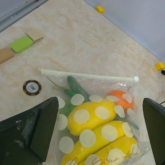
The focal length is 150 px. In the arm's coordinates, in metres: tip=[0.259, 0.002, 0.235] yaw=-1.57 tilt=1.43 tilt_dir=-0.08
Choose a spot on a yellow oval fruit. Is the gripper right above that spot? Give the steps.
Yellow oval fruit: pixel (88, 117)
Spot straight below the gripper: (58, 132)
Gap right in the picture ≈ 0.044 m
Gap up in the picture ≈ 0.026 m
Picture right, in the arm's axes = (cos(yaw), sin(yaw)) = (cos(-1.57), sin(-1.57)) = (0.001, -1.000)
Picture up, in the arm's axes = (-sin(yaw), cos(yaw)) = (1.000, 0.001)
Move = gap right · picture right + gap up · picture up = 0.044 · (0.001, -1.000) + 0.026 · (1.000, 0.001) = (0.026, -0.044) m
Goal = tip + move = (0.259, 0.002) + (0.026, -0.044) = (0.285, -0.042) m
Length of the move = √(0.026² + (-0.044)²) = 0.051 m
Lined up (within 0.02 m)? 0.051 ≥ 0.02, so no
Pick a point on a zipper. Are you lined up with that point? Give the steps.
Zipper: pixel (88, 75)
Spot straight below the gripper: (58, 132)
Gap right in the picture ≈ 0.074 m
Gap up in the picture ≈ 0.173 m
Picture right, in the arm's axes = (cos(yaw), sin(yaw)) = (cos(-1.57), sin(-1.57)) = (0.001, -1.000)
Picture up, in the arm's axes = (-sin(yaw), cos(yaw)) = (1.000, 0.001)
Move = gap right · picture right + gap up · picture up = 0.074 · (0.001, -1.000) + 0.173 · (1.000, 0.001) = (0.173, -0.074) m
Goal = tip + move = (0.259, 0.002) + (0.173, -0.074) = (0.432, -0.072) m
Length of the move = √(0.173² + (-0.074)²) = 0.188 m
Lined up (within 0.02 m)? 0.188 ≥ 0.02, so no
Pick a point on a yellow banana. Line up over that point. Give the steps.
Yellow banana: pixel (102, 137)
Spot straight below the gripper: (58, 132)
Gap right in the picture ≈ 0.067 m
Gap up in the picture ≈ -0.011 m
Picture right, in the arm's axes = (cos(yaw), sin(yaw)) = (cos(-1.57), sin(-1.57)) = (0.001, -1.000)
Picture up, in the arm's axes = (-sin(yaw), cos(yaw)) = (1.000, 0.001)
Move = gap right · picture right + gap up · picture up = 0.067 · (0.001, -1.000) + (-0.011) · (1.000, 0.001) = (-0.011, -0.067) m
Goal = tip + move = (0.259, 0.002) + (-0.011, -0.067) = (0.248, -0.065) m
Length of the move = √((-0.011)² + (-0.067)²) = 0.068 m
Lined up to begin with (within 0.02 m)? 0.068 ≥ 0.02, so no
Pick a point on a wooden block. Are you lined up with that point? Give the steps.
Wooden block: pixel (0, 56)
Spot straight below the gripper: (58, 132)
Gap right in the picture ≈ -0.142 m
Gap up in the picture ≈ 0.162 m
Picture right, in the arm's axes = (cos(yaw), sin(yaw)) = (cos(-1.57), sin(-1.57)) = (0.001, -1.000)
Picture up, in the arm's axes = (-sin(yaw), cos(yaw)) = (1.000, 0.001)
Move = gap right · picture right + gap up · picture up = -0.142 · (0.001, -1.000) + 0.162 · (1.000, 0.001) = (0.162, 0.142) m
Goal = tip + move = (0.259, 0.002) + (0.162, 0.142) = (0.421, 0.144) m
Length of the move = √(0.162² + 0.142²) = 0.215 m
Lined up (within 0.02 m)? 0.215 ≥ 0.02, so no
